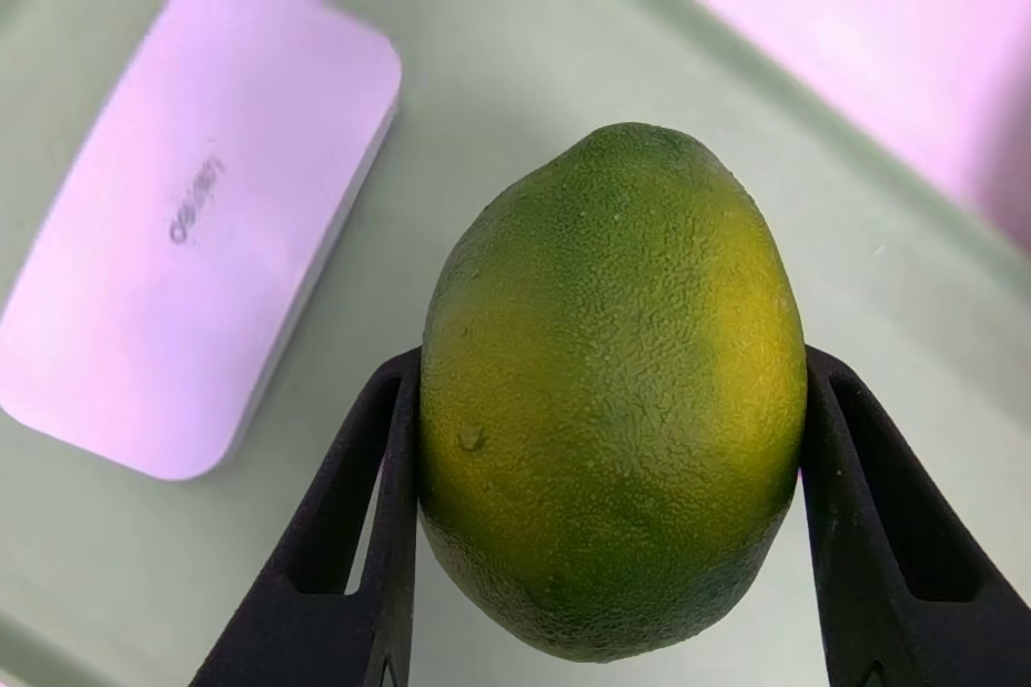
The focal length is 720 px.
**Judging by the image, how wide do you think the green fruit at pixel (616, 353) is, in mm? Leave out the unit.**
58

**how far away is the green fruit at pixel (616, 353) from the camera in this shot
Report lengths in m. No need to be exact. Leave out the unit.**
0.09

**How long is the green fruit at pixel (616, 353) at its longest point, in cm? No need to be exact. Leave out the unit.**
8

